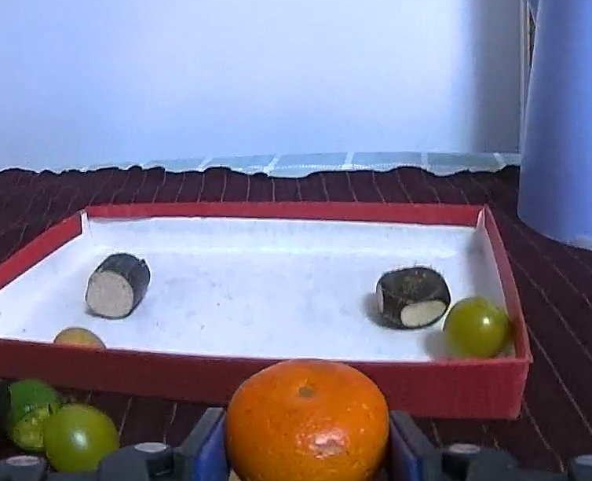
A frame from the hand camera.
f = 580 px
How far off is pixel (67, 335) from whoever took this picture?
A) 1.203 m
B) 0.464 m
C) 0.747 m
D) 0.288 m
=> D
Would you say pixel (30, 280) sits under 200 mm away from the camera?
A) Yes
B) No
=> B
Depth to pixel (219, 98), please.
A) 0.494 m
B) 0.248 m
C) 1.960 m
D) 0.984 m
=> D
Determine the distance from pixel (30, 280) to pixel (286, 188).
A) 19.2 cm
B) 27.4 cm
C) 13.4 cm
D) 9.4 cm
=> B
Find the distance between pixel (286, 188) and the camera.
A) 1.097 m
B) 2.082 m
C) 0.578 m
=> C
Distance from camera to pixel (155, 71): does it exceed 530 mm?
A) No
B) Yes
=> B
